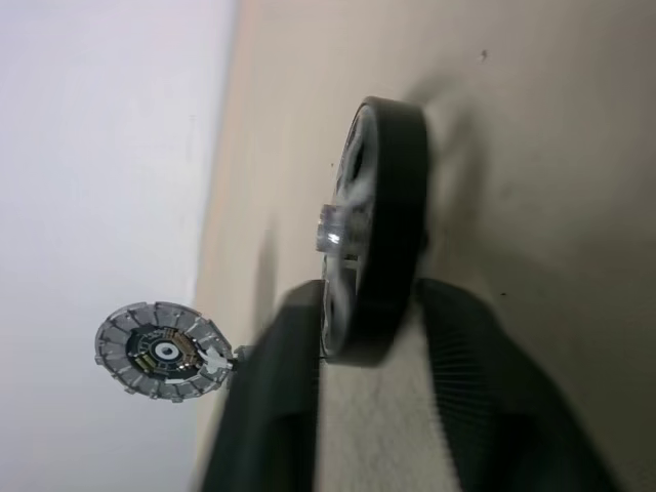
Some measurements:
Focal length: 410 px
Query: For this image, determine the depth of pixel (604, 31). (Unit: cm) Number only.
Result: 9
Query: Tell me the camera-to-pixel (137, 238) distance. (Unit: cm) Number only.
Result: 77
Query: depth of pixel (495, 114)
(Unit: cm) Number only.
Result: 11
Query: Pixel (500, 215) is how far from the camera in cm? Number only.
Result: 10
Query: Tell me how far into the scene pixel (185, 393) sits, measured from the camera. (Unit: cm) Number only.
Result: 31
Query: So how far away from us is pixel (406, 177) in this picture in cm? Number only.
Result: 9
